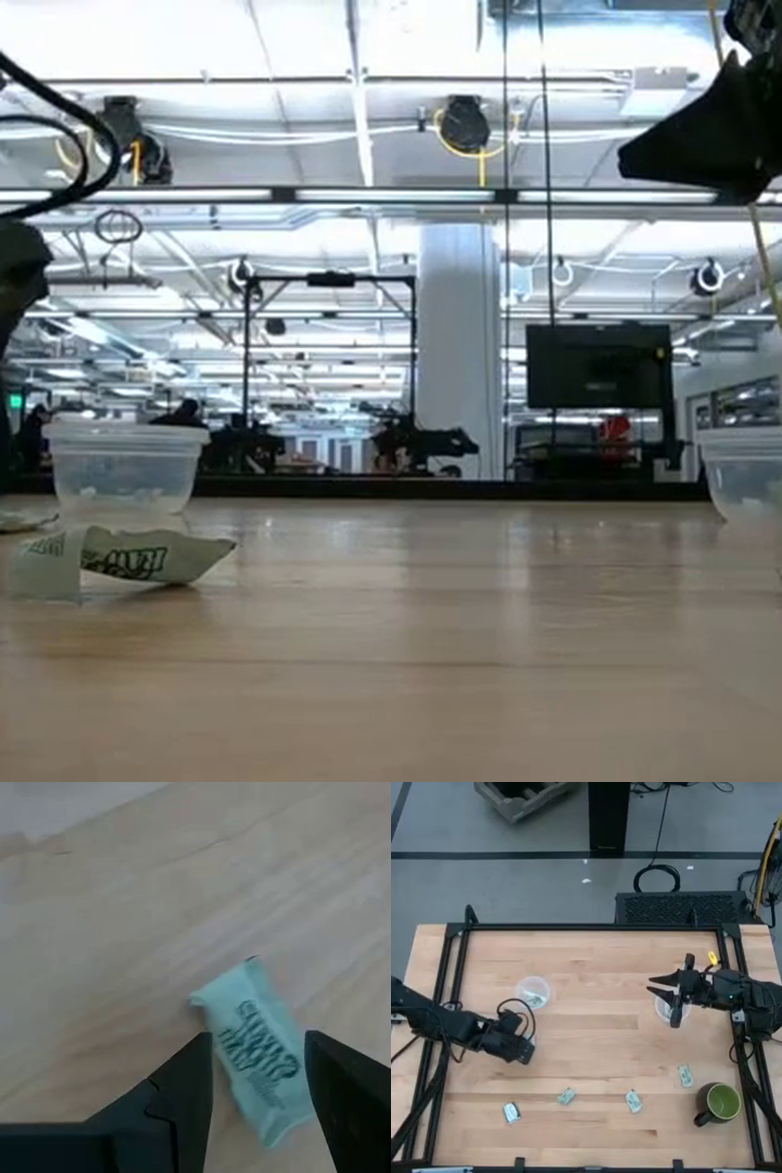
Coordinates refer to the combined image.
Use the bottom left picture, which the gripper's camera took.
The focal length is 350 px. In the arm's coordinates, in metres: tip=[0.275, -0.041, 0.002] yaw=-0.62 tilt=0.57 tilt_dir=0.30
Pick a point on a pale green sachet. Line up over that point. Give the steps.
Pale green sachet: at (253, 1052)
Going straight down, the gripper lands at: (241, 1039)
Gap right in the image ~ 0.003 m
Gap up in the image ~ -0.005 m
Image right, in the arm's axes = (cos(yaw), sin(yaw)) = (cos(-0.62), sin(-0.62)) = (0.814, -0.581)
Image up, in the arm's axes = (-sin(yaw), cos(yaw)) = (0.581, 0.814)
Move = gap right * image right + gap up * image up = 0.003 * (0.814, -0.581) + (-0.005) * (0.581, 0.814) = (0.000, -0.006) m
New position = tip + move = (0.275, -0.041) + (0.000, -0.006) = (0.275, -0.047) m
Distance to move = sqrt(0.000**2 + (-0.006)**2) = 0.006 m
Already lined up (within 0.02 m)? 0.006 < 0.02, so yes
